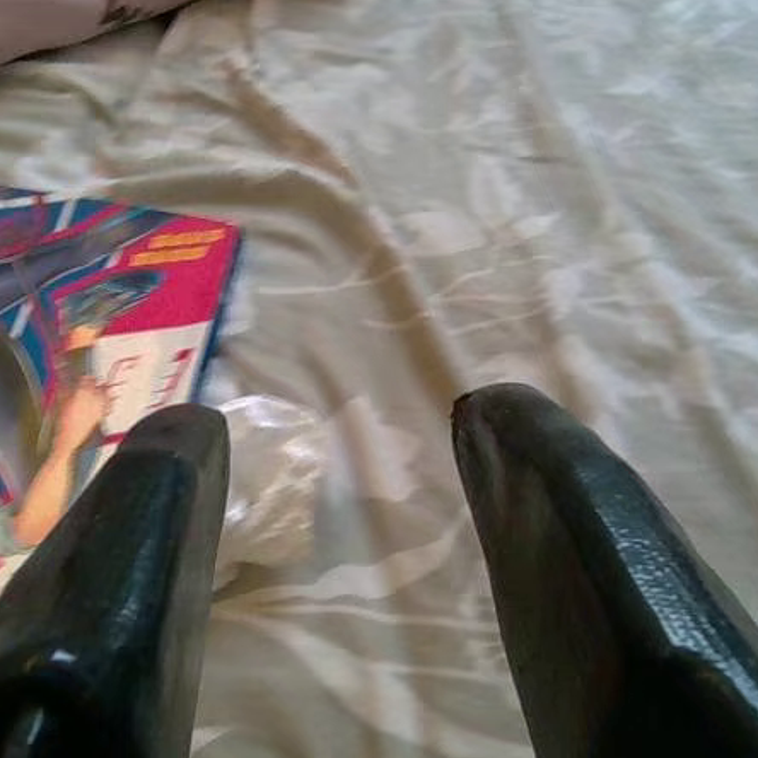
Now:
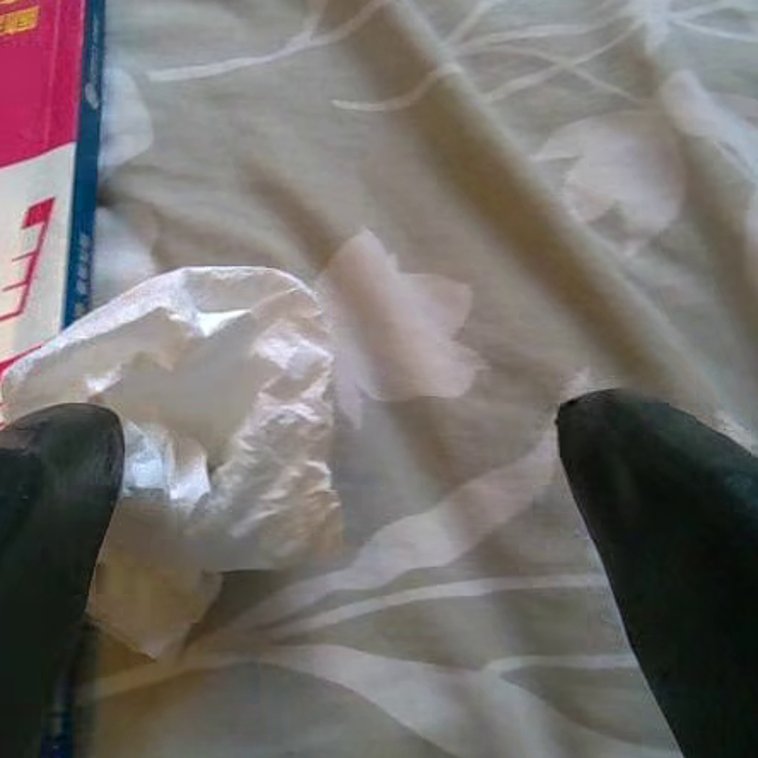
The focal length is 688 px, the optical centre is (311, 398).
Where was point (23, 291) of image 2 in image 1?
[166, 393]
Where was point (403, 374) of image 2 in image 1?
[368, 481]
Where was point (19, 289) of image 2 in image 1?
[164, 392]
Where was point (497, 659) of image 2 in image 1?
[391, 663]
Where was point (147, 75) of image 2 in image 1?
[258, 289]
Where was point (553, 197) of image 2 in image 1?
hidden
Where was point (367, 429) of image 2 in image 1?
[341, 509]
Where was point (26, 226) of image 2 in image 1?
[175, 360]
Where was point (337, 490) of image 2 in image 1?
[314, 535]
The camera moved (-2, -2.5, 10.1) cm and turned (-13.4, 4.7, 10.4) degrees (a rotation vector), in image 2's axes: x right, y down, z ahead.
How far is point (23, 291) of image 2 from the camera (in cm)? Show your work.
Match in image 1: (166, 393)
Lens distortion: small
Without the rotation = (166, 393) rotated by (13.4, -4.7, -10.4) degrees = (88, 261)
Disparity in x = 88 - 23 = 65 px
Pixels from centre = 88 - 311 = -223 px
Depth = (focal length · move right - pixels from centre · move ahead) / disparity = (688 · (-2) - (-223) · 10.1) / 65 = (-1376 - (-2252.3)) / 65 = 876.3 / 65 = 13.5 cm
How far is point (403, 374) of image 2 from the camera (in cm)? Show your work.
Match in image 1: (368, 481)
Lens distortion: small
Without the rotation = (368, 481) rotated by (13.4, -4.7, -10.4) degrees = (311, 314)
Disparity in x = 311 - 403 = -92 px
Pixels from centre = 311 - 311 = 0 px
Depth = (focal length · move right - pixels from centre · move ahead) / disparity = (688 · (-2) - 0 · 10.1) / (-92) = (-1376 - 0) / (-92) = -1376 / (-92) = 15.0 cm
